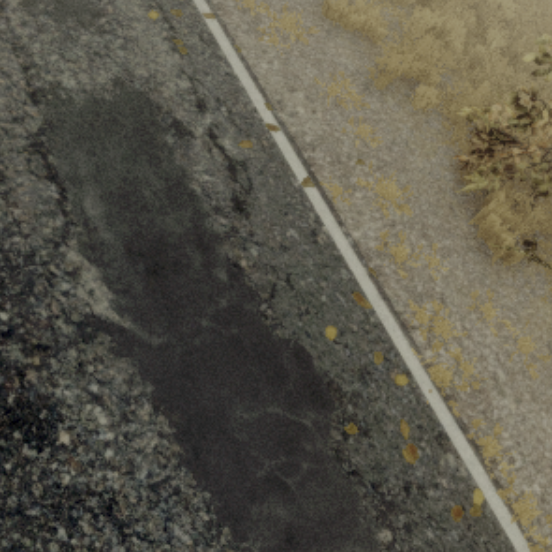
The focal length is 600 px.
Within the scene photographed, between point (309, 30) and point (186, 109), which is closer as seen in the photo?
point (186, 109)

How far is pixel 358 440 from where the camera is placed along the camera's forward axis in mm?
5019

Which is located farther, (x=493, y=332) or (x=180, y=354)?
(x=493, y=332)

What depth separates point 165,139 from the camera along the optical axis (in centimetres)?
593

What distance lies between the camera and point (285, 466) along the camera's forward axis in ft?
15.3

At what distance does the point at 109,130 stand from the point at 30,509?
3.40 meters

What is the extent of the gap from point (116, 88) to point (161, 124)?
22.2 inches

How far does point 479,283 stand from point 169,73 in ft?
13.6

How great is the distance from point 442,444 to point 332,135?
378 centimetres

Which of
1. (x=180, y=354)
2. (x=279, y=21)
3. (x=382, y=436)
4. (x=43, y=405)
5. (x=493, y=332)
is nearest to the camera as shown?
(x=43, y=405)

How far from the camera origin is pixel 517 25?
393 inches

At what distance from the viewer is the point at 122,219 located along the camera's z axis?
5261mm

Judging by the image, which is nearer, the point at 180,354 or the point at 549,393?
the point at 180,354

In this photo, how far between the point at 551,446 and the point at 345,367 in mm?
2443

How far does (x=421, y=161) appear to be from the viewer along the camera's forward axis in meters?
7.52

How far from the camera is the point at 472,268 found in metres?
6.87

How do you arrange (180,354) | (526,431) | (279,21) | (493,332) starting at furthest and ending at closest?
(279,21)
(493,332)
(526,431)
(180,354)

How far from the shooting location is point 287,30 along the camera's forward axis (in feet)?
25.8

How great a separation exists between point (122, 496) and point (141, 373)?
0.91 m

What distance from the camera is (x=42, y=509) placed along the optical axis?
12.9 feet

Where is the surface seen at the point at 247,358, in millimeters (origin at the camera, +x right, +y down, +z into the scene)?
(-225, 695, 5026)

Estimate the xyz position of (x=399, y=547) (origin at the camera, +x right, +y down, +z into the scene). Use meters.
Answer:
(0.98, 2.15, 4.66)

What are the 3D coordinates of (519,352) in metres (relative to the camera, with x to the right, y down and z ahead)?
(2.68, 0.85, 6.46)
